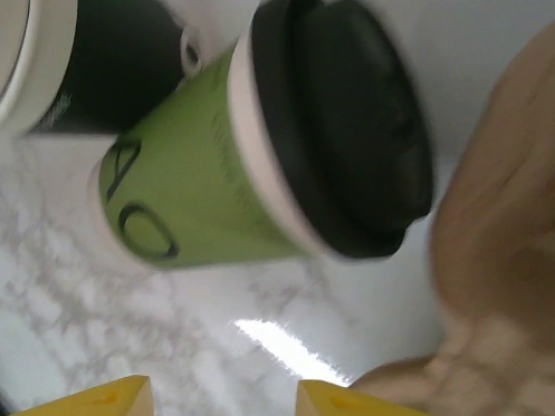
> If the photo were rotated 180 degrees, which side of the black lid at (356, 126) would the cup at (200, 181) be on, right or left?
right
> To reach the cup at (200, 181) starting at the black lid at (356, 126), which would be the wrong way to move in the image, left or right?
right
